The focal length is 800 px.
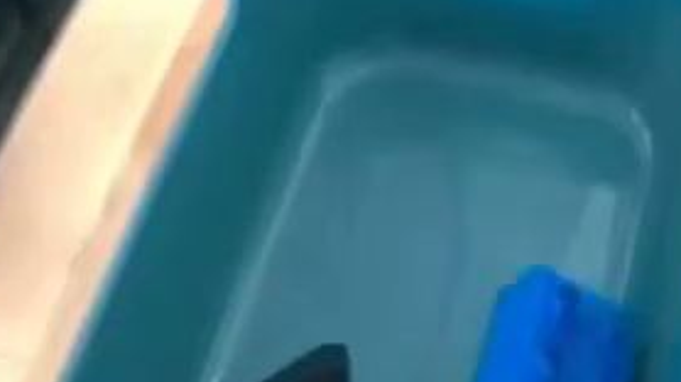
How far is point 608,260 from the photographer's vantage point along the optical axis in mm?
224

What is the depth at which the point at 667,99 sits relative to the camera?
224 millimetres

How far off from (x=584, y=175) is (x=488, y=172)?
1.17 inches

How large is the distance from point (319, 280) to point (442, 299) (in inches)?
1.48

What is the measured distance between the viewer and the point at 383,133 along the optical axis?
256 mm

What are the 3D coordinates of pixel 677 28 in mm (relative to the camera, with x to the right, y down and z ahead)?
(93, -45, 208)

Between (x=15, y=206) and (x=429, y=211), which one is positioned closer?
(x=429, y=211)

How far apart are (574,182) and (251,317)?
0.347ft

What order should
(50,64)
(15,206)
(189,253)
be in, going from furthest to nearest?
(50,64) → (15,206) → (189,253)

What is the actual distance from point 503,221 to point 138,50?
0.477ft

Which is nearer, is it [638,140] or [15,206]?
[638,140]

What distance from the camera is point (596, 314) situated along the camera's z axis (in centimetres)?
19.8

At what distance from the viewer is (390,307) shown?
0.763 ft

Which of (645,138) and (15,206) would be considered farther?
(15,206)

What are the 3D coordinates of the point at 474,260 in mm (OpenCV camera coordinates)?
(40, 21, 233)

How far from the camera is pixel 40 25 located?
1.012ft

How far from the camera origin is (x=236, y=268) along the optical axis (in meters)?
0.24

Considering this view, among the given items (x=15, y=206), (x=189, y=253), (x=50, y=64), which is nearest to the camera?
(x=189, y=253)

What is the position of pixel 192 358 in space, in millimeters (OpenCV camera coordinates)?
(-40, 47, 229)

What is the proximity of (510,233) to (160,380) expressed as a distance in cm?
10.6

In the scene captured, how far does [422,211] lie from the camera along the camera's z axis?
0.24 meters

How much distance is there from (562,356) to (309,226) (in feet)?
0.30

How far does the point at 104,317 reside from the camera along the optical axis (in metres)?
0.20
